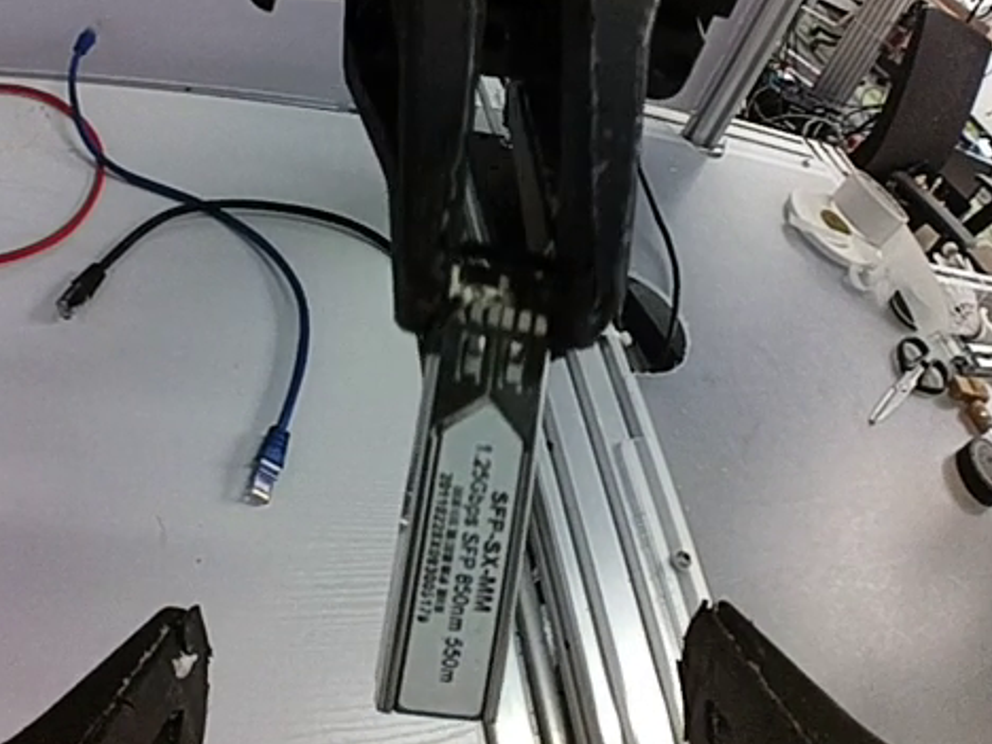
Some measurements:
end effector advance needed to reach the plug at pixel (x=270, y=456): 22.5 cm
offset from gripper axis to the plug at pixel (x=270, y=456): 9.2 cm to the left; 14.9 cm down
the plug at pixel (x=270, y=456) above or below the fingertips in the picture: above
